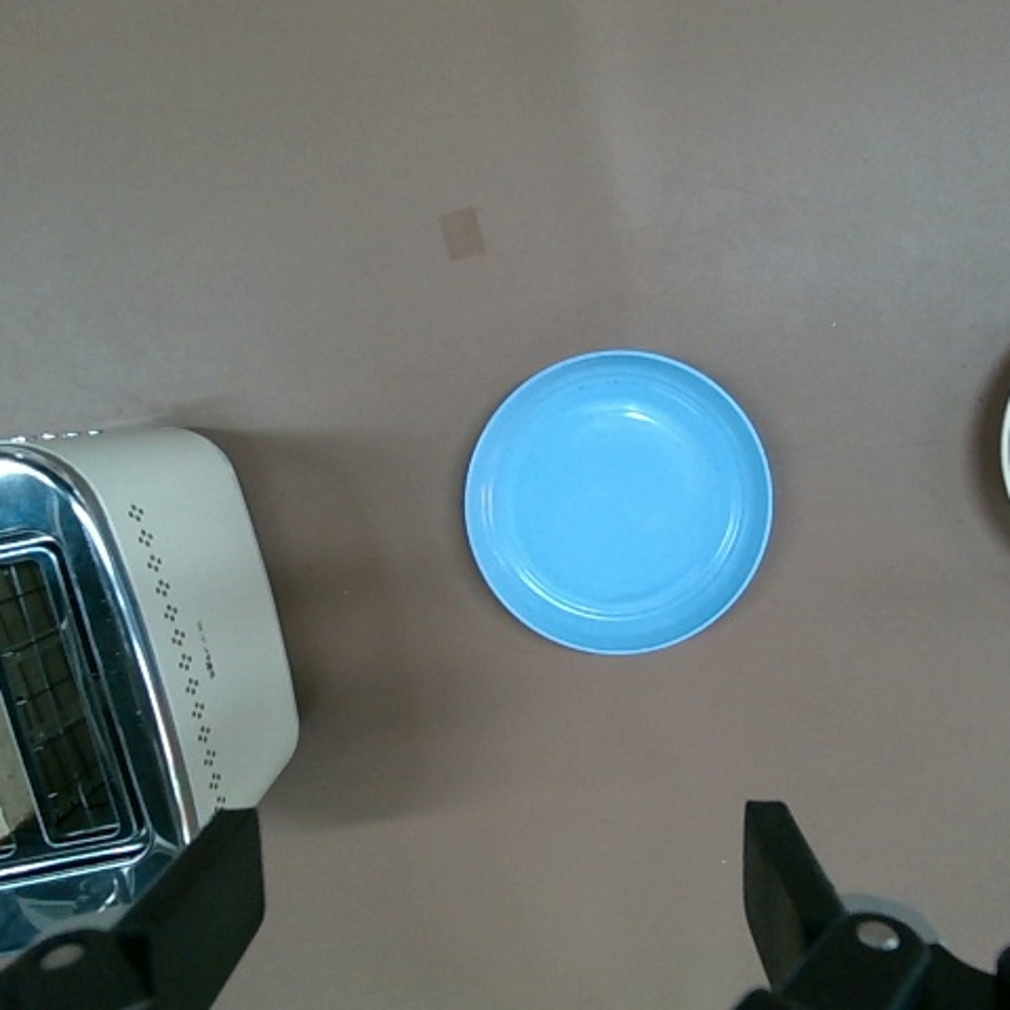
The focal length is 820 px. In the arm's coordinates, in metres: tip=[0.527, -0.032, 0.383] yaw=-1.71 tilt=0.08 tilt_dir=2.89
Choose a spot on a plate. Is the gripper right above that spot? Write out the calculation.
Plate: at (621, 482)
Going straight down, the gripper lands at: (549, 512)
Error right in the image ~ 0.048 m
Error up in the image ~ 0.019 m
Image right, in the arm's axes = (cos(yaw), sin(yaw)) = (cos(-1.71), sin(-1.71)) = (-0.139, -0.990)
Image up, in the arm's axes = (-sin(yaw), cos(yaw)) = (0.990, -0.139)
Move = error right * image right + error up * image up = 0.048 * (-0.139, -0.990) + 0.019 * (0.990, -0.139) = (0.012, -0.050) m
New position = tip + move = (0.527, -0.032) + (0.012, -0.050) = (0.539, -0.082) m
Distance to move = sqrt(0.012**2 + (-0.050)**2) = 0.051 m
Lined up (within 0.02 m)? 0.051 >= 0.02, so no
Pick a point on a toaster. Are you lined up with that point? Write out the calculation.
Toaster: at (83, 558)
Going straight down, the gripper lands at: (549, 512)
Error right in the image ~ -0.209 m
Error up in the image ~ 0.011 m, after correcting for the viewing angle (in raw pixels, the point is below the landing spot)
Image right, in the arm's axes = (cos(yaw), sin(yaw)) = (cos(-1.71), sin(-1.71)) = (-0.139, -0.990)
Image up, in the arm's axes = (-sin(yaw), cos(yaw)) = (0.990, -0.139)
Move = error right * image right + error up * image up = -0.209 * (-0.139, -0.990) + 0.011 * (0.990, -0.139) = (0.040, 0.205) m
New position = tip + move = (0.527, -0.032) + (0.040, 0.205) = (0.567, 0.173) m
Distance to move = sqrt(0.040**2 + 0.205**2) = 0.209 m
Lined up (within 0.02 m)? 0.209 >= 0.02, so no
